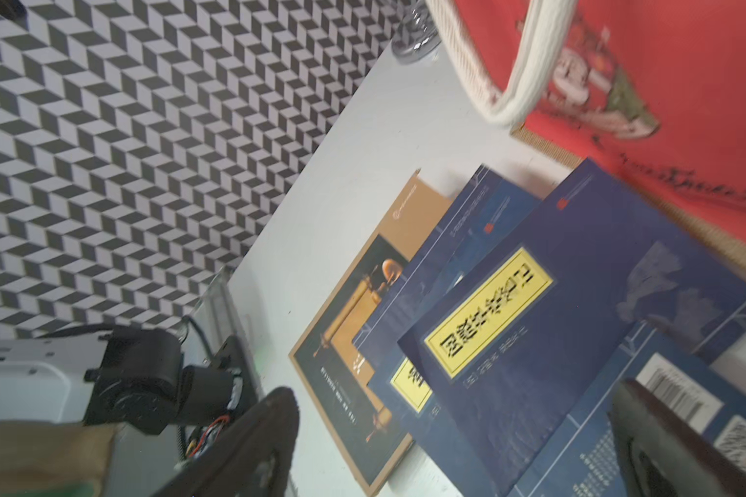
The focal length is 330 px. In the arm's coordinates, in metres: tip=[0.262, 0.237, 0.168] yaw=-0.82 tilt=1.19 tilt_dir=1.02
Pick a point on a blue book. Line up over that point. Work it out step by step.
Blue book: pixel (510, 347)
Going straight down, the gripper lands at: (548, 438)
Gap right in the picture ≈ -0.010 m
Gap up in the picture ≈ 0.044 m
Picture right, in the arm's axes = (cos(yaw), sin(yaw)) = (cos(-0.82), sin(-0.82)) = (0.682, -0.731)
Picture up, in the arm's axes = (-sin(yaw), cos(yaw)) = (0.731, 0.682)
Move = gap right × picture right + gap up × picture up = -0.010 × (0.682, -0.731) + 0.044 × (0.731, 0.682) = (0.025, 0.037) m
Goal = tip + move = (0.262, 0.237) + (0.025, 0.037) = (0.287, 0.274) m
Length of the move = √(0.025² + 0.037²) = 0.045 m
Lined up before moving (within 0.02 m)? 0.045 ≥ 0.02, so no
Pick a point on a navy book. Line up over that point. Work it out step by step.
Navy book: pixel (491, 198)
Going straight down, the gripper lands at: (548, 438)
Gap right in the picture ≈ -0.006 m
Gap up in the picture ≈ 0.143 m
Picture right, in the arm's axes = (cos(yaw), sin(yaw)) = (cos(-0.82), sin(-0.82)) = (0.682, -0.731)
Picture up, in the arm's axes = (-sin(yaw), cos(yaw)) = (0.731, 0.682)
Move = gap right × picture right + gap up × picture up = -0.006 × (0.682, -0.731) + 0.143 × (0.731, 0.682) = (0.100, 0.102) m
Goal = tip + move = (0.262, 0.237) + (0.100, 0.102) = (0.362, 0.339) m
Length of the move = √(0.100² + 0.102²) = 0.143 m
Lined up before moving (within 0.02 m)? 0.143 ≥ 0.02, so no
